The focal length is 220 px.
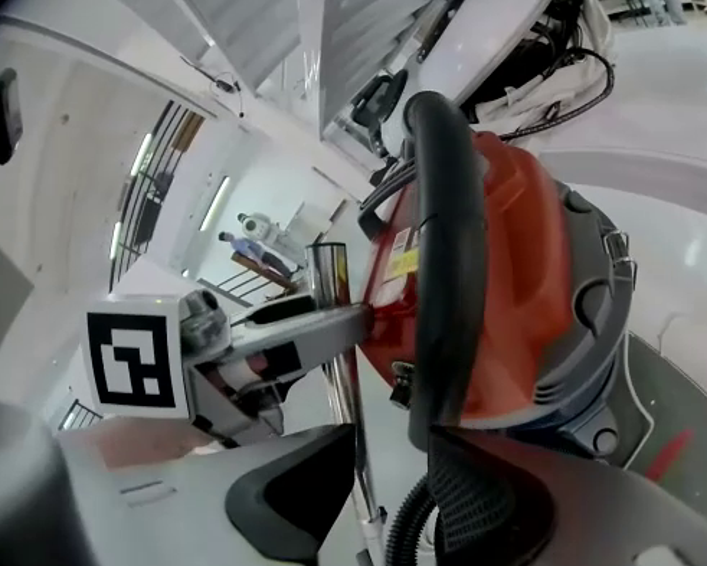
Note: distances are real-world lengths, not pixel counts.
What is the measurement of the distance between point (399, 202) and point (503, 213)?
14.0cm

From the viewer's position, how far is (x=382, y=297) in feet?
0.56

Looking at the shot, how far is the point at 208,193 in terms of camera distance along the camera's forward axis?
385.7cm

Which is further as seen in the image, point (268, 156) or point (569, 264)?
point (268, 156)

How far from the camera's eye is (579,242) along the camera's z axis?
0.12 meters

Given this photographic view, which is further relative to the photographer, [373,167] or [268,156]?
[268,156]

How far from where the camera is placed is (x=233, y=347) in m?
0.13

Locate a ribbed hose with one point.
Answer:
[402, 560]

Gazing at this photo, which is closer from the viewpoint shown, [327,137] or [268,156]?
[327,137]

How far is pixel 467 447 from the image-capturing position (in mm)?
63

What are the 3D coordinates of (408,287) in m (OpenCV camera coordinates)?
(0.037, 0.003, 0.147)

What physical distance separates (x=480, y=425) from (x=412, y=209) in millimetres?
212

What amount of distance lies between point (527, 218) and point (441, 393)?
13.0 centimetres

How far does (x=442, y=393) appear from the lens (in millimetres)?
99

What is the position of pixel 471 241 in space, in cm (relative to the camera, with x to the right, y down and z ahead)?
(4.8, -1.9, 8.3)

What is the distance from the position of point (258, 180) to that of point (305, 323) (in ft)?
15.58

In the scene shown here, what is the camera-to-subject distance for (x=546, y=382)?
10.2 cm

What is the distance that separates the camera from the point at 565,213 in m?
0.14
